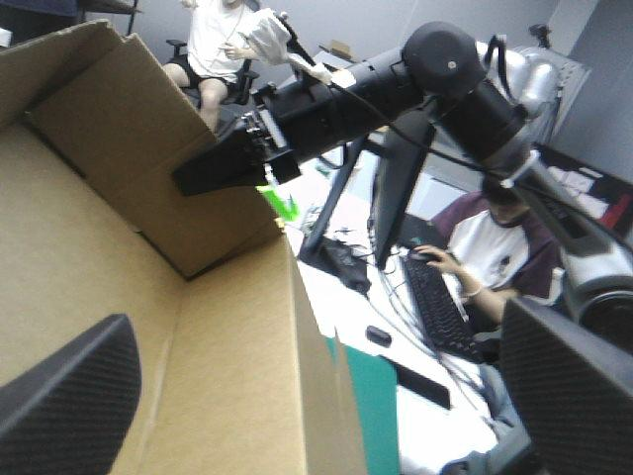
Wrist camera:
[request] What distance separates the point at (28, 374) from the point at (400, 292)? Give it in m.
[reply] 1.19 m
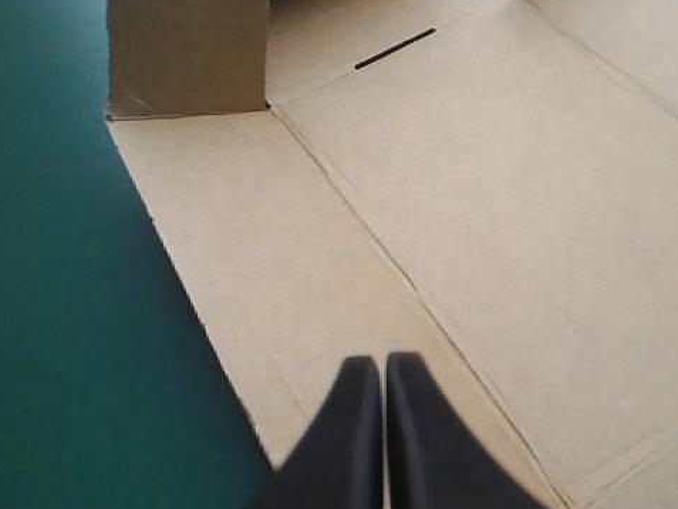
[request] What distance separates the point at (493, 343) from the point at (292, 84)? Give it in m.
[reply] 0.22 m
